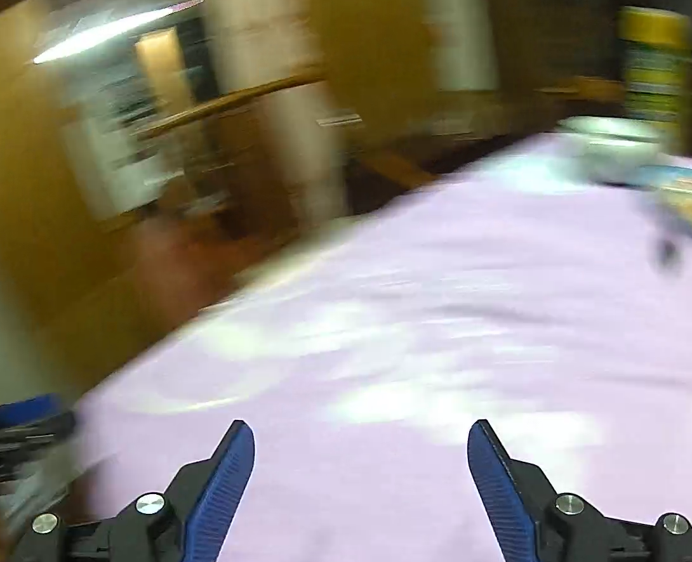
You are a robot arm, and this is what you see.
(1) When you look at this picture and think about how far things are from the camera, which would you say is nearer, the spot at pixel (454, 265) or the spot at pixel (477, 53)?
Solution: the spot at pixel (454, 265)
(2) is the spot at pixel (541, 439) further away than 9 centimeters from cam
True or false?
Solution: true
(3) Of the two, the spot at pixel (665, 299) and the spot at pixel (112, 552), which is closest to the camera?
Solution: the spot at pixel (112, 552)
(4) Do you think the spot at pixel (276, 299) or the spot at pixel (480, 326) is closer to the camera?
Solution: the spot at pixel (480, 326)
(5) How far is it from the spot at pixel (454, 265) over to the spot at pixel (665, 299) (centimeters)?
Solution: about 18.7 centimeters
